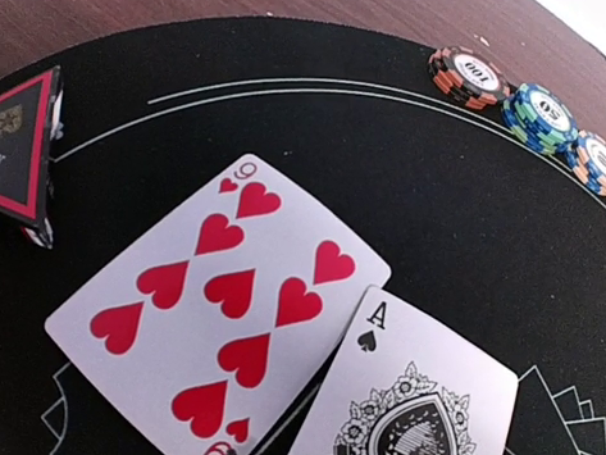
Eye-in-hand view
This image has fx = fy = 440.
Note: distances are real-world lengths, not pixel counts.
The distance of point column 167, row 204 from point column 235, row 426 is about 67 millimetres.
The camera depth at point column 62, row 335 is 99 millimetres.
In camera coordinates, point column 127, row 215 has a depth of 121 millimetres.
